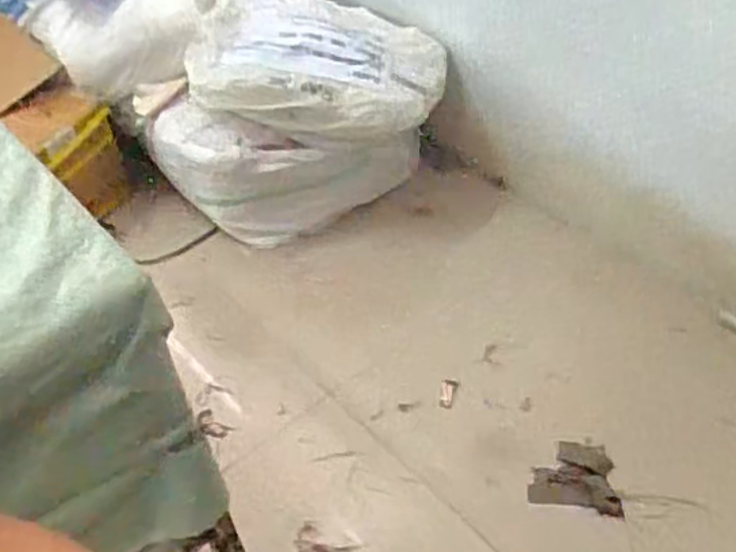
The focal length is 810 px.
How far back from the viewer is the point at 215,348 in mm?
1258

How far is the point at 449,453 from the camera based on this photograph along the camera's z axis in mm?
1151

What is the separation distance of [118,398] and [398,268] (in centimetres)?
84.8

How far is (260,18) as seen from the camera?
49.73 inches

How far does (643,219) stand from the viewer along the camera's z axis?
51.92 inches

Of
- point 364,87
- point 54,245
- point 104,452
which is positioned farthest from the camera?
point 364,87

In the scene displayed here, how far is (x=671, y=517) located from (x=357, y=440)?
1.407ft

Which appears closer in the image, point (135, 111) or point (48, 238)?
point (48, 238)

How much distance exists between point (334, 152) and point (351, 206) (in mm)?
142

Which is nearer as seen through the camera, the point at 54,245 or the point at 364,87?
the point at 54,245

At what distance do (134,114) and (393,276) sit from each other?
52.3 centimetres

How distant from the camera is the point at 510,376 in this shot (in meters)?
1.25

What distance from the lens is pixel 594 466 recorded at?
1116mm

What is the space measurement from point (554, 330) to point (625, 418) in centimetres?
20.4

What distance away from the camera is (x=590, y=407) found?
46.89 inches

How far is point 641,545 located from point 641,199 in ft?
1.80

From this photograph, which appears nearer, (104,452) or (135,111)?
(104,452)

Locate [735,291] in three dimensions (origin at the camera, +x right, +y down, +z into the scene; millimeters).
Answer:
(549, 23, 1228)

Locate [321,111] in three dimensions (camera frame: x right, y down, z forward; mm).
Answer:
(-73, -257, 1261)

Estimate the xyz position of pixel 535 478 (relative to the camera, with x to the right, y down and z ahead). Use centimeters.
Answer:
(22.8, 27.6, 111.4)

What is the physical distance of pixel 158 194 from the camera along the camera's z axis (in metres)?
1.43

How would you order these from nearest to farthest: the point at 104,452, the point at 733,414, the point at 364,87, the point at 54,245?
the point at 54,245 < the point at 104,452 < the point at 733,414 < the point at 364,87

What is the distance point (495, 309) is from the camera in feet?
4.53
